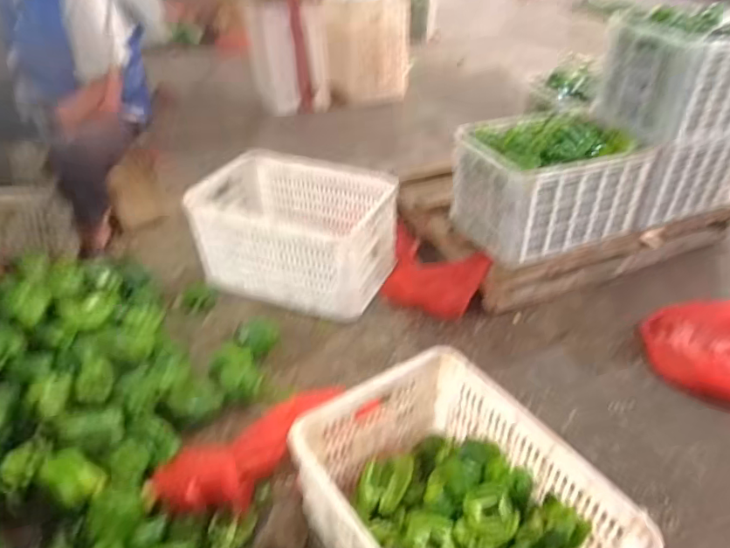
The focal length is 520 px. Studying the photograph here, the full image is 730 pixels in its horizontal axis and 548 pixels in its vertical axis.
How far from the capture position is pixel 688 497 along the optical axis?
0.961 metres

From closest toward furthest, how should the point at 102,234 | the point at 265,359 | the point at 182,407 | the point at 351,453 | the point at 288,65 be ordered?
the point at 351,453, the point at 182,407, the point at 265,359, the point at 102,234, the point at 288,65

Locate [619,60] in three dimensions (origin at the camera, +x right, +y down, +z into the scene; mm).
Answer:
(768, -635, 1521)

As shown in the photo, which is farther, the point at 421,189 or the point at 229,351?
the point at 421,189

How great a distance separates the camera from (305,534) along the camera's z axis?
91.1 cm

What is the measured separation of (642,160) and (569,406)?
746 mm

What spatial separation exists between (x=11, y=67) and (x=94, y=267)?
1.877 ft

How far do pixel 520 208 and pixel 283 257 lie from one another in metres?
0.643

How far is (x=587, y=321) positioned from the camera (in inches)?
58.68

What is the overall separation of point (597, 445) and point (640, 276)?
0.736 metres

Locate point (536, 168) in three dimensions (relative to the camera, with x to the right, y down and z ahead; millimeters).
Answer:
(444, -267, 1304)

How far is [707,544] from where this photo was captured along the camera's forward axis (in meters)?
0.898

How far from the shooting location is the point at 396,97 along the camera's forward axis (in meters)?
2.837

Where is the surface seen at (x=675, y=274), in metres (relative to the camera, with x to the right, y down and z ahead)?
(1.074, 0.002, 1.661)

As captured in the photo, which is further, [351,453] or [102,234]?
[102,234]

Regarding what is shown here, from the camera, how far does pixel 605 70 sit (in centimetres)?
157.5

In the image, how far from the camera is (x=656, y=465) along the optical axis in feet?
3.329

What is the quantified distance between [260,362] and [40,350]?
44.3 centimetres

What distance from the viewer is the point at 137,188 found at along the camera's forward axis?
5.934 ft

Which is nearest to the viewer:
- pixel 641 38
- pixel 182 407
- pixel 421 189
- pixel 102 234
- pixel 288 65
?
pixel 182 407

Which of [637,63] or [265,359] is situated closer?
[265,359]

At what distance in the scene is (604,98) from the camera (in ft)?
5.093

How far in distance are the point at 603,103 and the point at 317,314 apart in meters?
1.067
